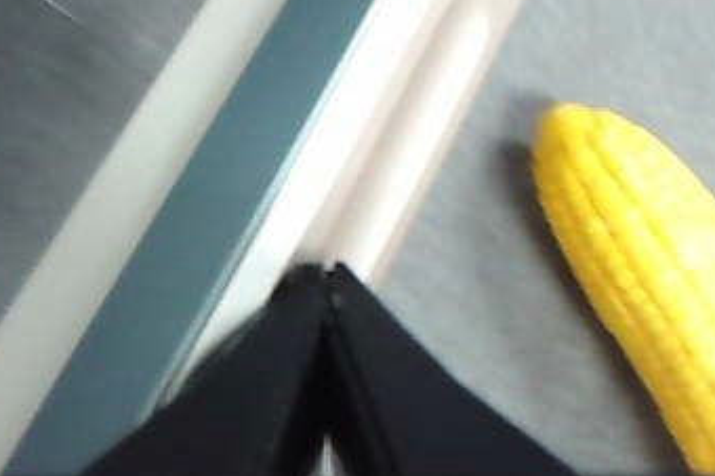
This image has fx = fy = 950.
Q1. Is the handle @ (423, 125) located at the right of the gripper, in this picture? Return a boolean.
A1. True

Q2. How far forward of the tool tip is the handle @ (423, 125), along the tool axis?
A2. 3.3 cm

